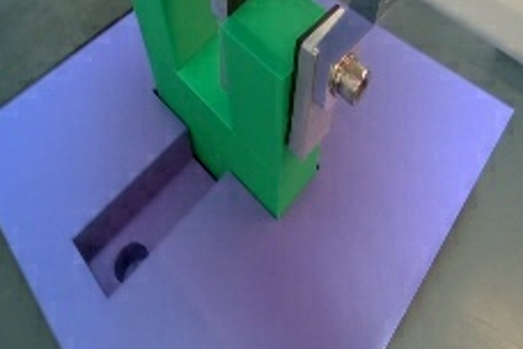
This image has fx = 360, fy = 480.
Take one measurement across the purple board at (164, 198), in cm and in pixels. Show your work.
Actual size ≈ 23.6 cm
Edge pixels: (3, 110), (396, 325)
Size in pixels = √((396 − 3)² + (325 − 110)²) = 448 px
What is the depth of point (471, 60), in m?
0.300
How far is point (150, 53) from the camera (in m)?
0.199
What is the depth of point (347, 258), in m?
0.164
